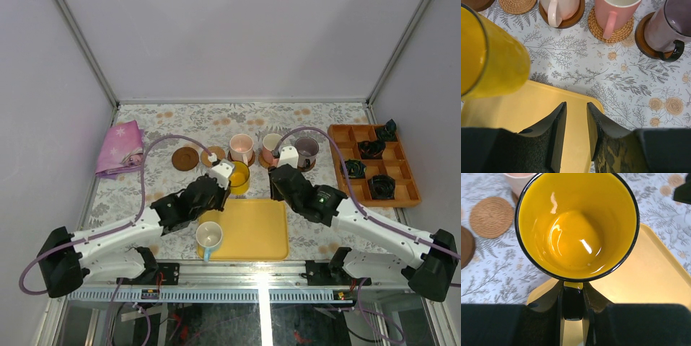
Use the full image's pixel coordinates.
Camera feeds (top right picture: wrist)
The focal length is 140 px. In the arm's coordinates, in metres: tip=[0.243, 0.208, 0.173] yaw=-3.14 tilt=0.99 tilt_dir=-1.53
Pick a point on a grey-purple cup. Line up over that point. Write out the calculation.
Grey-purple cup: pixel (676, 25)
Spot straight below the gripper: (581, 105)
Offset right in the image ≈ 0.207 m
Offset up in the image ≈ 0.172 m
Image right, in the arm's axes = (cos(yaw), sin(yaw)) = (cos(-3.14), sin(-3.14)) = (-1.000, -0.002)
Image up, in the arm's axes = (-sin(yaw), cos(yaw)) = (0.002, -1.000)
Move = offset right * image right + offset up * image up = 0.207 * (-1.000, -0.002) + 0.172 * (0.002, -1.000) = (-0.207, -0.172) m
Target = tip + move = (0.243, 0.208) + (-0.207, -0.172) = (0.036, 0.036) m
Distance to move = sqrt((-0.207)^2 + (-0.172)^2) = 0.269 m
Already lined up (within 0.02 m)? 0.269 >= 0.02, so no
